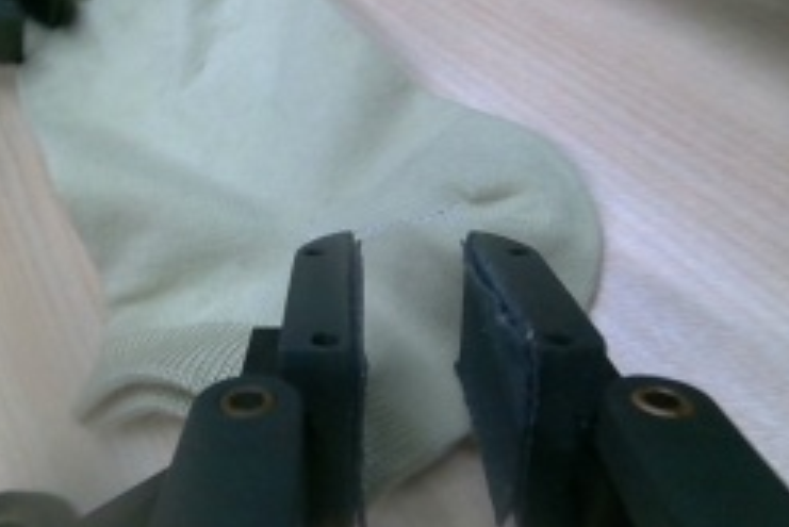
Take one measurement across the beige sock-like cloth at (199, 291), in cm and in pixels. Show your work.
Actual size ≈ 9.3 cm
Opposite edges: (99, 422), (382, 52)
Size in the image = √((382 − 99)² + (422 − 52)²) = 466 px
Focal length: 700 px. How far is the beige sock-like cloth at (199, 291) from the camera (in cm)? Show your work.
Depth = focal length × actual size ÷ size in the image = 700 × 9.3 ÷ 466 = 14.0 cm
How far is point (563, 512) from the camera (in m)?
0.071
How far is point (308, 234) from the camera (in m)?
0.120
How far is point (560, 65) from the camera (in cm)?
13.0
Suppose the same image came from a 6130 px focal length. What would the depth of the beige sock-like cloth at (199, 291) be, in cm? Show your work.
Depth = focal length × actual size ÷ size in the image = 6130 × 9.3 ÷ 466 = 122.3 cm
